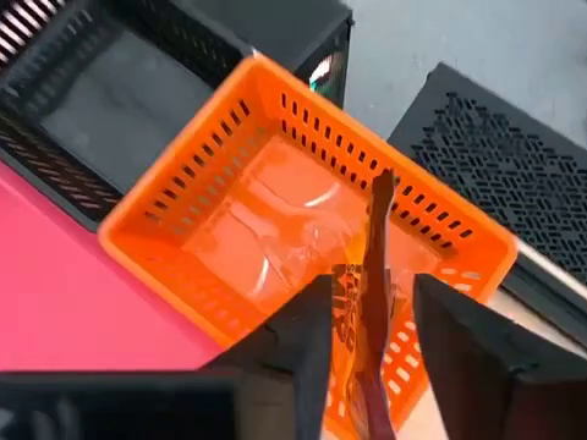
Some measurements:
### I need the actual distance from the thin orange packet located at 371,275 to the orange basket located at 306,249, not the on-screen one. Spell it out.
twelve centimetres

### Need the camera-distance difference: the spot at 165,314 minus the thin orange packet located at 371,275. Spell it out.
twelve centimetres

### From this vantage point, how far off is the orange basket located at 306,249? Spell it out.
twenty-two centimetres

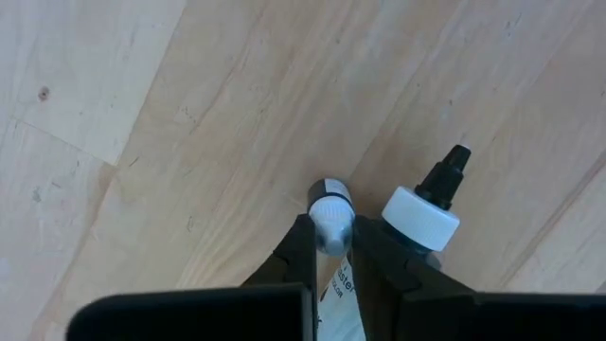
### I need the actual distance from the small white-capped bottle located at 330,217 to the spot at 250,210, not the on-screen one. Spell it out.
five centimetres

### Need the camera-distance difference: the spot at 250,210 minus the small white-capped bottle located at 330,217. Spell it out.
four centimetres

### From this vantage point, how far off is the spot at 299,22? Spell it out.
twelve centimetres

